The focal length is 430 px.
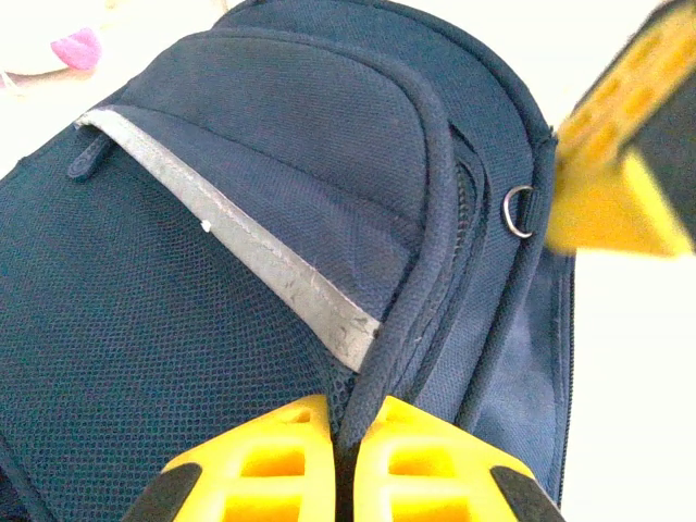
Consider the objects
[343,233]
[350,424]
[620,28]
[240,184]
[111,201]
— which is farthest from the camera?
[620,28]

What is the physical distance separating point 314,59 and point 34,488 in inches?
6.09

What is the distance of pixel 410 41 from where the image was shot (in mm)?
127

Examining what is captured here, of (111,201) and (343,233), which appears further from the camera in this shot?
(111,201)

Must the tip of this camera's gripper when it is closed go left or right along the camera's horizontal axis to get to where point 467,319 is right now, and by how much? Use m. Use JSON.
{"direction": "right", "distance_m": 0.029}

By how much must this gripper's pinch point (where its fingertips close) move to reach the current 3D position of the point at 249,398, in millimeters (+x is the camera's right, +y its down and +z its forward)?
(-25, 2, 21)

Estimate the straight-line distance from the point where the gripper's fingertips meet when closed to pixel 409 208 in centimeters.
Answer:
4.9

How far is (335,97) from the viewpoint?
4.66 inches

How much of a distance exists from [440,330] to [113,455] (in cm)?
10.2

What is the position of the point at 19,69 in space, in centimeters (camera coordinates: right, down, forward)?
(-27.2, -16.6, 35.8)

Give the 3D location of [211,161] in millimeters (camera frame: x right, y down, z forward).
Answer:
(-40, -32, 131)

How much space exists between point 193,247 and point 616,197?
0.124m

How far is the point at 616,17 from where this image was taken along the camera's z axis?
0.353 metres

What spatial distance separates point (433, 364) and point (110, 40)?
17.79 inches

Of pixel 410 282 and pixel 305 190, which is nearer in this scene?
pixel 410 282

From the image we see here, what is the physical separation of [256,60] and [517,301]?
0.113 metres

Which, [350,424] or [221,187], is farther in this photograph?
[221,187]

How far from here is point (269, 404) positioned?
0.112 meters

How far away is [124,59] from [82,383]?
35.4 cm

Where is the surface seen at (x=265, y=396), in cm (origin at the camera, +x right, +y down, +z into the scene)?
(-2.0, 3.5, 11.3)

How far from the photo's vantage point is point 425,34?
129 mm

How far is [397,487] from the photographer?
0.059 metres

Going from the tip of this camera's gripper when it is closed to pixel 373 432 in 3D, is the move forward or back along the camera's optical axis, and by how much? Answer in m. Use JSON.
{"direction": "back", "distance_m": 0.020}

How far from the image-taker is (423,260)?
0.087 meters

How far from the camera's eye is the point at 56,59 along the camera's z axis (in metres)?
0.354

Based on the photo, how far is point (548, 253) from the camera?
14.3 cm

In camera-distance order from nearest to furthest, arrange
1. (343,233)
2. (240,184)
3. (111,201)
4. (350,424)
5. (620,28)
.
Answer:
1. (350,424)
2. (343,233)
3. (240,184)
4. (111,201)
5. (620,28)
